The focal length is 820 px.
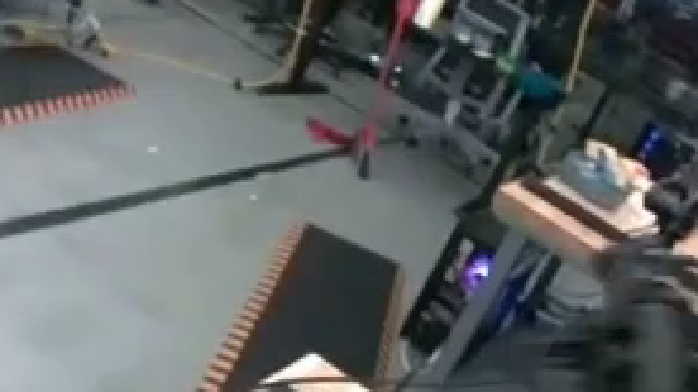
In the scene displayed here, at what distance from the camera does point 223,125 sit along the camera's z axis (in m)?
3.950

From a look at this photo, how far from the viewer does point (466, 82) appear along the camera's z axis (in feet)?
14.543

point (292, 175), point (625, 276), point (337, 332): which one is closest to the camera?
point (625, 276)

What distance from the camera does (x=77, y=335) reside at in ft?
7.074

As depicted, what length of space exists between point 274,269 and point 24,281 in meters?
0.885

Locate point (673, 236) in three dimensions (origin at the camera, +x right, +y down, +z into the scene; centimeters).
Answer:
(83.5, 10.2, 203.1)

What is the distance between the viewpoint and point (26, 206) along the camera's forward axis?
2.626 m

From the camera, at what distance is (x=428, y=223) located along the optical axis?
12.901 ft

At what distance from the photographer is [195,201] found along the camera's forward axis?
3.140 m

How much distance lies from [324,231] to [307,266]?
37.2cm

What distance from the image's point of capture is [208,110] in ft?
13.259

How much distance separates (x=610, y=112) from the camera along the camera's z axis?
4199mm

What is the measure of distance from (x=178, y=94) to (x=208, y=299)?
171.7 centimetres

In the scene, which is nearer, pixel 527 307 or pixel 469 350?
pixel 469 350

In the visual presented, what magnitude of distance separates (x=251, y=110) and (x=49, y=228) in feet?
6.034

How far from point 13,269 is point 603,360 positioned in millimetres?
2099

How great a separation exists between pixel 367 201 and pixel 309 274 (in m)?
0.956

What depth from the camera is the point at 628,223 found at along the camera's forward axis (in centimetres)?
224.1

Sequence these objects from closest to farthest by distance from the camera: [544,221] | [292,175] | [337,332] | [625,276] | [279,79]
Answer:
[625,276] < [544,221] < [337,332] < [292,175] < [279,79]

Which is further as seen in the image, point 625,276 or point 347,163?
point 347,163

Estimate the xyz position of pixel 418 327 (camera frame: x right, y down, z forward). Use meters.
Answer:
(0.243, 0.453, 2.777)

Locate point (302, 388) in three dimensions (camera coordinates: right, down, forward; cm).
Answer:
(-4.9, 21.0, 88.3)
